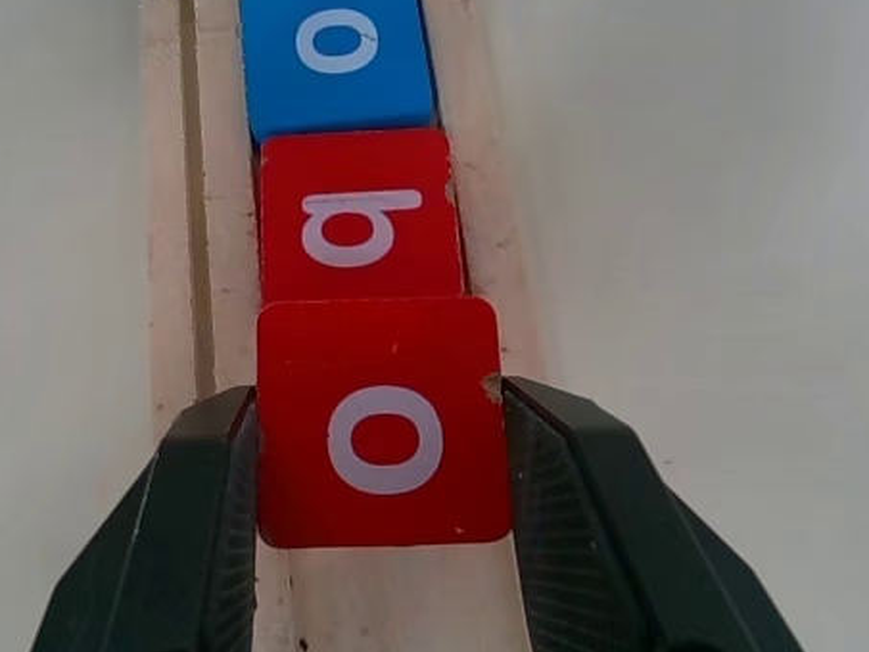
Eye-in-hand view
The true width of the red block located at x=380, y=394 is 3.0 cm.
